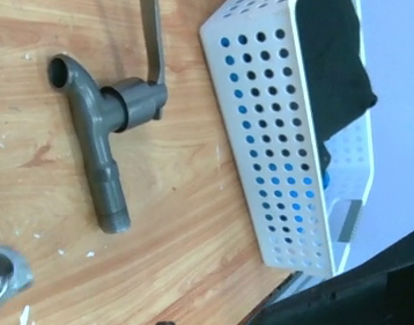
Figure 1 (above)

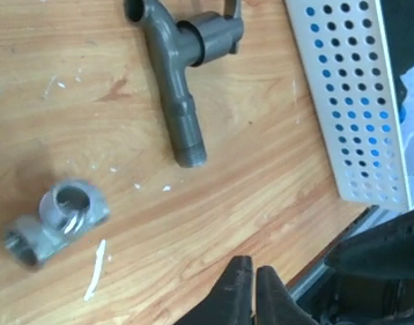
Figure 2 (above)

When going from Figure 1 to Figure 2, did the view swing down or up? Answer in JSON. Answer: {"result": "down"}
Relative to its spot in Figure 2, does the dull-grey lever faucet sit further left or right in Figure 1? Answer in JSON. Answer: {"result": "left"}
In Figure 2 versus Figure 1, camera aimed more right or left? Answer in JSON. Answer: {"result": "left"}
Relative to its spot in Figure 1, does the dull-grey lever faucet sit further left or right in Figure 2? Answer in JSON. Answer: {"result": "right"}
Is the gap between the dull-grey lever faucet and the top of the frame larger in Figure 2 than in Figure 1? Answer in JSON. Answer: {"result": "no"}
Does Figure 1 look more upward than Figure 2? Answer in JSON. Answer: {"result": "yes"}
